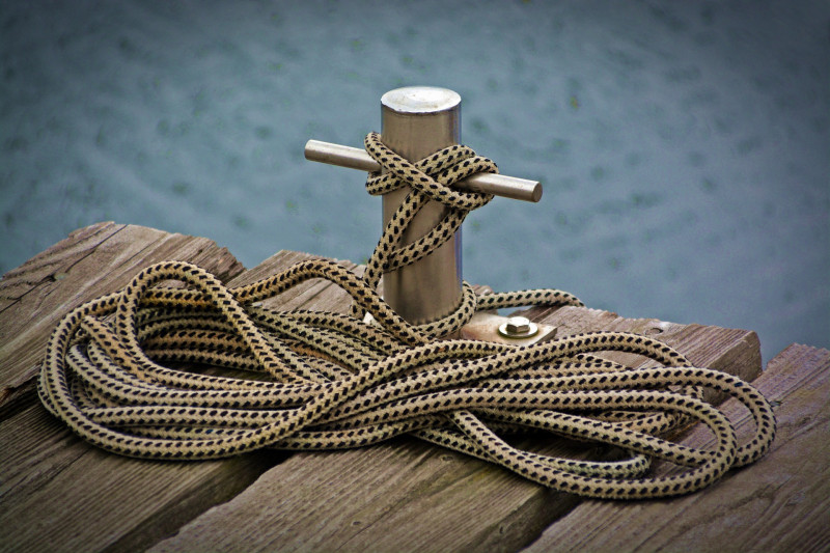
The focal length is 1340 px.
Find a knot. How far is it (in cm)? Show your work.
Location: (422, 191)
Edges: (362, 315), (447, 147)
Span in the image = √((447 - 362)² + (315 - 147)²) = 188 px
Actual span ≈ 13.7 cm
Distance from the camera = focal length · actual span / span in the image = 1340 · 13.7 / 188 = 97.6 cm
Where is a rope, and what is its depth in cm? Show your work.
Location: (381, 371)
Edges: (49, 340), (770, 408)
Span in the image = √((770 - 49)² + (408 - 340)²) = 724 px
Actual span ≈ 51.1 cm
Distance from the camera = focal length · actual span / span in the image = 1340 · 51.1 / 724 = 94.6 cm
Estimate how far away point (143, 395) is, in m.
0.949
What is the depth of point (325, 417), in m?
0.936
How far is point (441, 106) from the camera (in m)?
0.973
